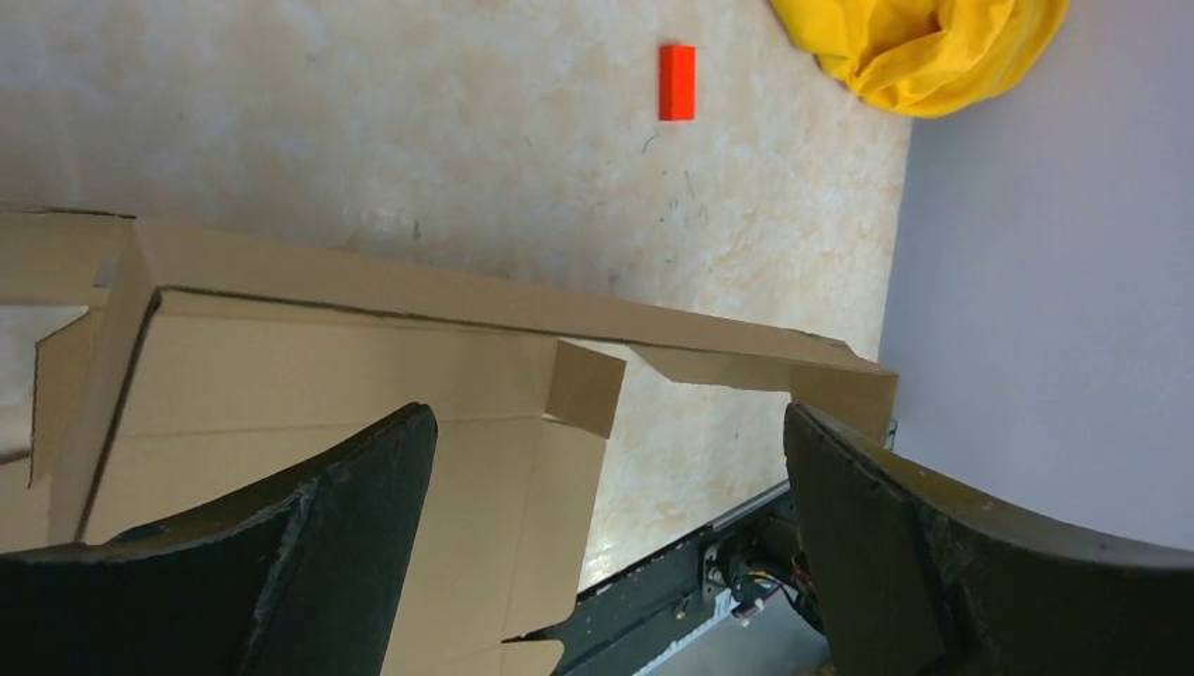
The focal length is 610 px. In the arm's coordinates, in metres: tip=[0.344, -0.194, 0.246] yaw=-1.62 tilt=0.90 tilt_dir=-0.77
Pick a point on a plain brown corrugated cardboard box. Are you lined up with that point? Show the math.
Plain brown corrugated cardboard box: pixel (262, 341)
Going straight down, the gripper lands at: (331, 294)
Gap right in the picture ~ -0.035 m
Gap up in the picture ~ -0.021 m
Picture right, in the arm's axes = (cos(yaw), sin(yaw)) = (cos(-1.62), sin(-1.62)) = (-0.049, -0.999)
Picture up, in the arm's axes = (-sin(yaw), cos(yaw)) = (0.999, -0.049)
Move = gap right * picture right + gap up * picture up = -0.035 * (-0.049, -0.999) + (-0.021) * (0.999, -0.049) = (-0.019, 0.036) m
Goal = tip + move = (0.344, -0.194) + (-0.019, 0.036) = (0.325, -0.158) m
Distance to move = sqrt((-0.019)**2 + 0.036**2) = 0.041 m
Lined up (within 0.02 m)? 0.041 >= 0.02, so no
